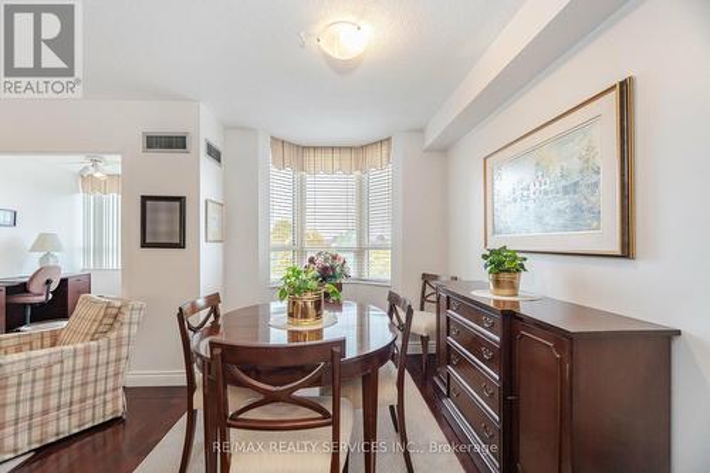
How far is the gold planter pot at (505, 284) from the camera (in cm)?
206.6
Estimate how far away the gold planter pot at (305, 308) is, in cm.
202.0
